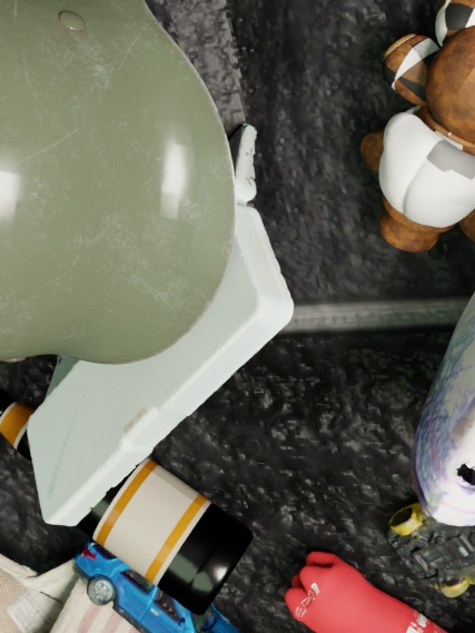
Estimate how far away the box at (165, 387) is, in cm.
51.7
